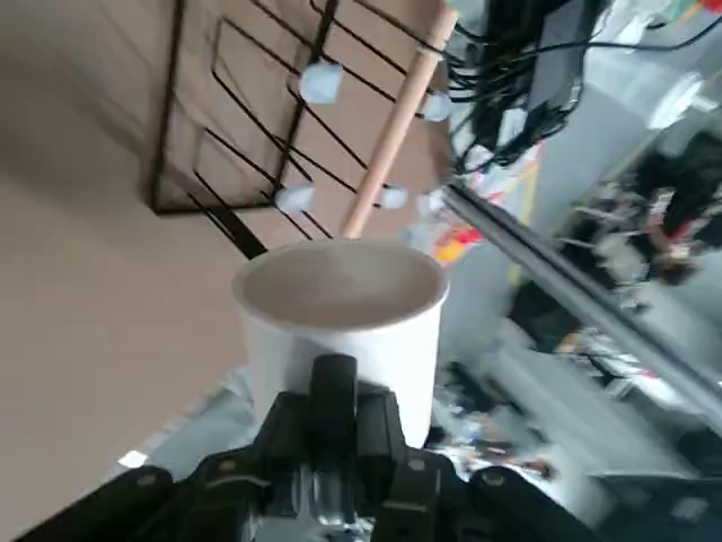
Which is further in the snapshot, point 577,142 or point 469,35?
point 577,142

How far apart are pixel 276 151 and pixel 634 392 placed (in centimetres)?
637.1

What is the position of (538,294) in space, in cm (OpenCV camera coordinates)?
(188.3, 19.9, 470.9)

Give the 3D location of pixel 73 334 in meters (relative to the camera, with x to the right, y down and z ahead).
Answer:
(-0.294, 0.060, 0.438)

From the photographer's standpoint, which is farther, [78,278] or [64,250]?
[78,278]

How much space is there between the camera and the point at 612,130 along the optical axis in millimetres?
3798

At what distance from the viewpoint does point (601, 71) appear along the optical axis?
2.300 ft

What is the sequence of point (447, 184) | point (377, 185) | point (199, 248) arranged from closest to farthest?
point (377, 185) → point (199, 248) → point (447, 184)

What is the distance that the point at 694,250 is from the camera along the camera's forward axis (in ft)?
14.786

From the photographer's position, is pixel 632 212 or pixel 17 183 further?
pixel 632 212

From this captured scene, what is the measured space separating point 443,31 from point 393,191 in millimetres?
130

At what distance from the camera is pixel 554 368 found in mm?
5751

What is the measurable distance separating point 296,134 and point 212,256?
0.547 feet

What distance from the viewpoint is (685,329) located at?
470.0cm

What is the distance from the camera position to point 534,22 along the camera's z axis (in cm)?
50.1

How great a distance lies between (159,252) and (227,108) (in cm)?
16.1

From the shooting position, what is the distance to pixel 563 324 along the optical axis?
4571 mm

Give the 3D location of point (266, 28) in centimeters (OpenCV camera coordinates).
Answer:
(-8.1, -20.5, 36.0)

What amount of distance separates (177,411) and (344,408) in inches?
24.84

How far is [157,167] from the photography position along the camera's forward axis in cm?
37.7

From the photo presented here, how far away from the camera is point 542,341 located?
15.599ft

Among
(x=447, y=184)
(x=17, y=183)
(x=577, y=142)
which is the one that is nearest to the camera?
(x=17, y=183)

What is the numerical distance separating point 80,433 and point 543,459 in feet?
19.979
